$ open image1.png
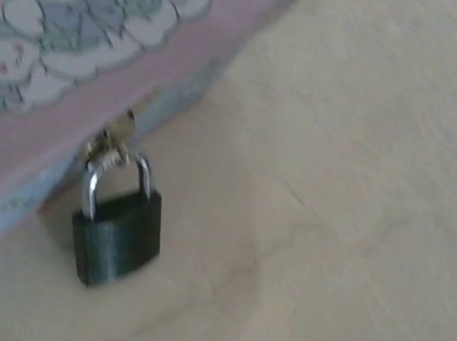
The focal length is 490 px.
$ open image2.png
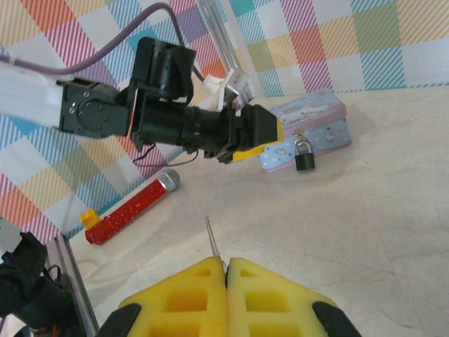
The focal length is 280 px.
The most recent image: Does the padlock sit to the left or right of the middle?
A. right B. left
A
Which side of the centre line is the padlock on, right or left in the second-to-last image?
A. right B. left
B
